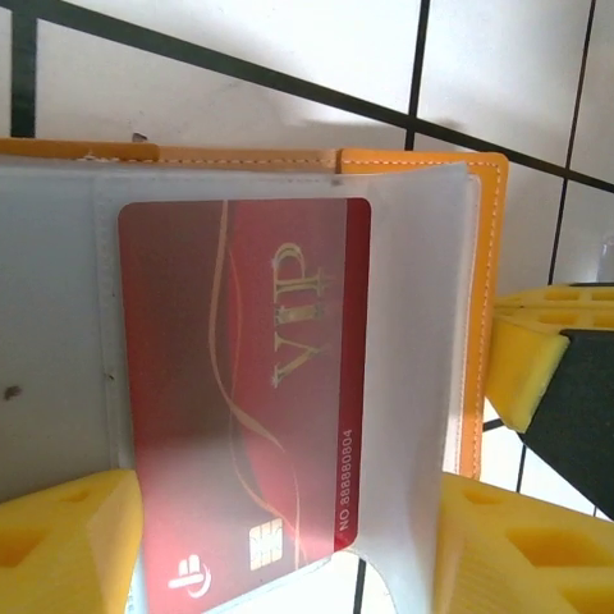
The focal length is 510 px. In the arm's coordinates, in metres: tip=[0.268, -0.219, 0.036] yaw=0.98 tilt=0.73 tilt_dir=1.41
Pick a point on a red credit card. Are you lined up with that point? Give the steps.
Red credit card: pixel (241, 384)
Going straight down, the gripper lands at: (248, 475)
Gap right in the picture ≈ -0.002 m
Gap up in the picture ≈ 0.019 m
Picture right, in the arm's axes = (cos(yaw), sin(yaw)) = (cos(0.98), sin(0.98)) = (0.557, 0.830)
Picture up, in the arm's axes = (-sin(yaw), cos(yaw)) = (-0.830, 0.557)
Move = gap right × picture right + gap up × picture up = -0.002 × (0.557, 0.830) + 0.019 × (-0.830, 0.557) = (-0.017, 0.009) m
New position = tip + move = (0.268, -0.219) + (-0.017, 0.009) = (0.251, -0.210) m
Distance to move = √((-0.017)² + 0.009²) = 0.019 m
Lined up (within 0.02 m)? 0.019 < 0.02, so yes
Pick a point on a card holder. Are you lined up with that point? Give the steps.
Card holder: pixel (485, 282)
Going straight down, the gripper lands at: (248, 475)
Gap right in the picture ≈ 0.082 m
Gap up in the picture ≈ 0.032 m
Picture right, in the arm's axes = (cos(yaw), sin(yaw)) = (cos(0.98), sin(0.98)) = (0.557, 0.830)
Picture up, in the arm's axes = (-sin(yaw), cos(yaw)) = (-0.830, 0.557)
Move = gap right × picture right + gap up × picture up = 0.082 × (0.557, 0.830) + 0.032 × (-0.830, 0.557) = (0.019, 0.086) m
New position = tip + move = (0.268, -0.219) + (0.019, 0.086) = (0.287, -0.133) m
Distance to move = √(0.019² + 0.086²) = 0.088 m
Lined up (within 0.02 m)? 0.088 ≥ 0.02, so no
